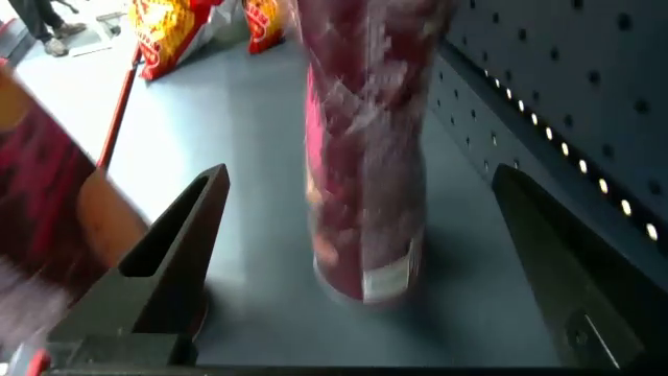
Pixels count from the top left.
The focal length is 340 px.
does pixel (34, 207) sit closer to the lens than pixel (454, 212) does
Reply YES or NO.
YES
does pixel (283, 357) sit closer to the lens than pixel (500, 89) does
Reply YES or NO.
YES
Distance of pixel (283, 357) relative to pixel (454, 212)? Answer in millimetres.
139 mm
